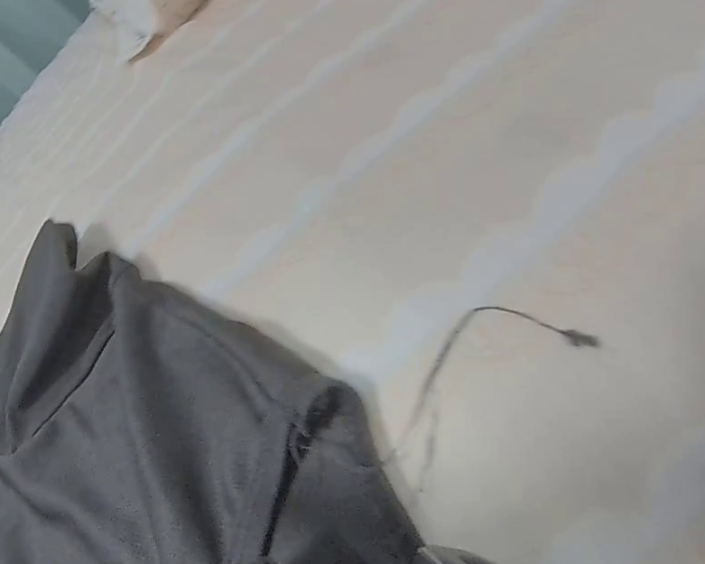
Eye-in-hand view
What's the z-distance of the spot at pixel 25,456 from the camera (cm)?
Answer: 18.0 centimeters
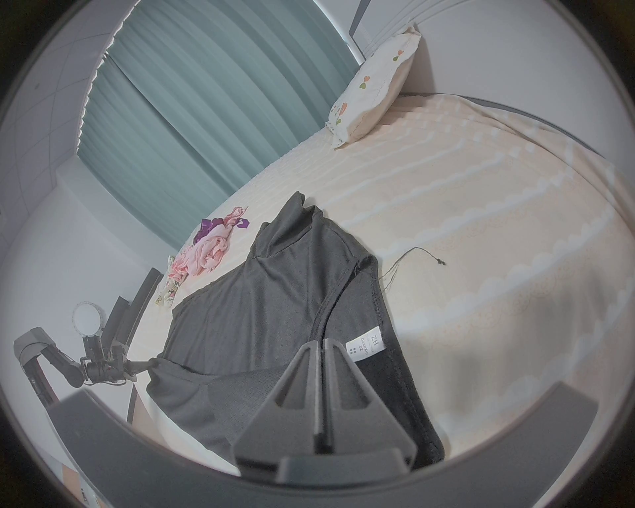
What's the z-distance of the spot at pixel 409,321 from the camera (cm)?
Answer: 12.0 centimeters
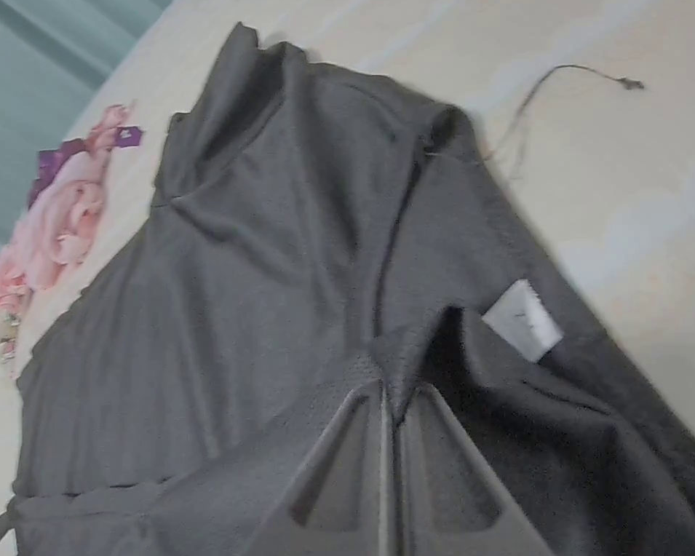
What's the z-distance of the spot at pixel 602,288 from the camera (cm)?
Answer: 9.1 centimeters
